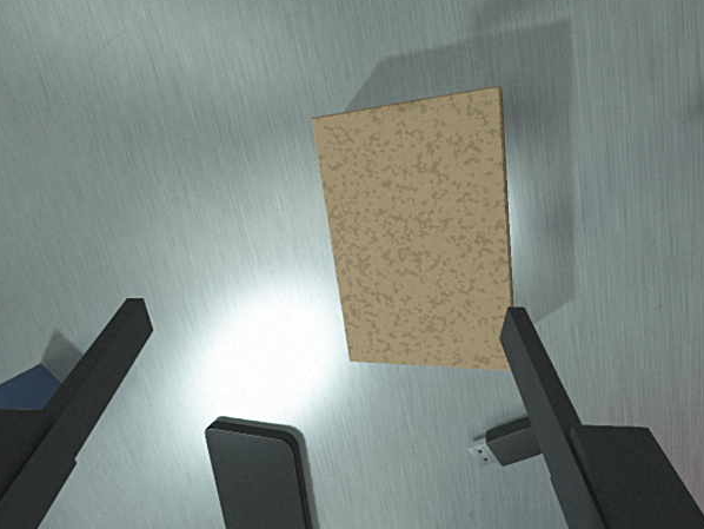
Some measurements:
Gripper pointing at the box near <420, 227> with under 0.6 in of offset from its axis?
no
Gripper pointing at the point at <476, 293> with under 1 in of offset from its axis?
no
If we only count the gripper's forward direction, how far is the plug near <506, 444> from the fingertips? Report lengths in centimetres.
3.6 cm
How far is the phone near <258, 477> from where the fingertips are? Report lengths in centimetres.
21.3 cm
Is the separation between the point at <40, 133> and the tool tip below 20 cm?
no
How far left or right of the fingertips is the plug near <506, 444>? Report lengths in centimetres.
8.5 cm right
